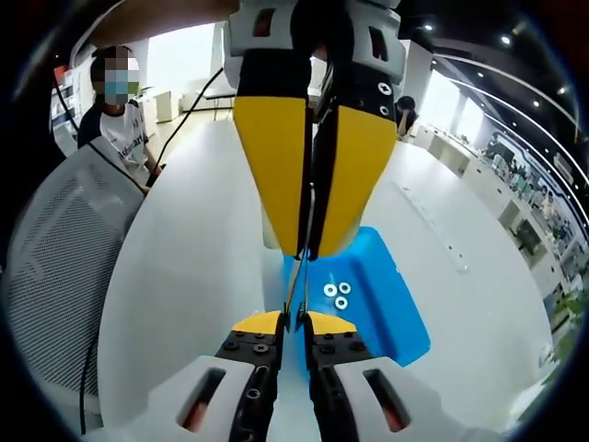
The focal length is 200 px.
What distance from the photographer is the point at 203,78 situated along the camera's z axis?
2835mm

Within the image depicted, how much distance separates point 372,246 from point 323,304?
0.095 m

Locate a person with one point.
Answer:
(115, 101)

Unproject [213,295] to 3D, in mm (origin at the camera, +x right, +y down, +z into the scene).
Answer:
(-92, 78, 194)

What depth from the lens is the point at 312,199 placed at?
0.059m

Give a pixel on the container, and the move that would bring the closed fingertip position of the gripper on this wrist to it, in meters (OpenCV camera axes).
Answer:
[386,304], offset (0.101, 0.030, 0.070)

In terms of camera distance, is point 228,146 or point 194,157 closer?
point 194,157

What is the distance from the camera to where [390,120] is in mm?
51

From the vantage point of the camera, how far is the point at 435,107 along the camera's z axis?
275.4cm

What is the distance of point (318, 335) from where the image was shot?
7.8cm

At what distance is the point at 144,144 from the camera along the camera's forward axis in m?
0.648

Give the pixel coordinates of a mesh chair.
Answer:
(55, 249)

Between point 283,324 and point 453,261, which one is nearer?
point 283,324

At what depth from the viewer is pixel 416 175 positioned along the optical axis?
0.548 m

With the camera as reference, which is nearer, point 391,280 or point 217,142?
point 391,280

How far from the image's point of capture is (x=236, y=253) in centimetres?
24.0

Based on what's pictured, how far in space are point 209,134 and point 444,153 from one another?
3.236m

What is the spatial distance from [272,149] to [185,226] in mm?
263

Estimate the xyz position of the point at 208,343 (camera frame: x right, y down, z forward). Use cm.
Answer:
(-8.7, 11.8, 15.4)

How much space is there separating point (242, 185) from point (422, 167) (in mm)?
692
